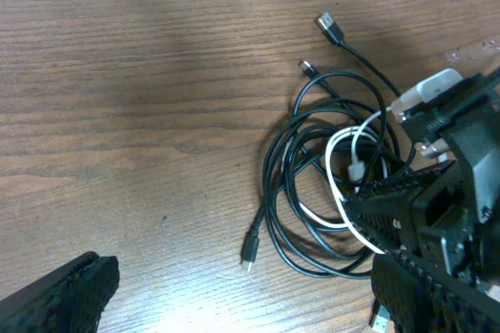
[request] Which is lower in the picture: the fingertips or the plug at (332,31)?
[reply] In the picture, the fingertips appear lower than the plug at (332,31).
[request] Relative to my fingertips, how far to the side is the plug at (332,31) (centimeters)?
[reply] Roughly 8.5cm right for the plug at (332,31).
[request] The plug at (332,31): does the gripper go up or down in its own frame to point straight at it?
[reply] Move up.
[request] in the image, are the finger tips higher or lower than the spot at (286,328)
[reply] In the image, the finger tips appear higher than the spot at (286,328).
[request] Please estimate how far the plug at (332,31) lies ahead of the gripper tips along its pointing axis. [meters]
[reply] About 0.258m.
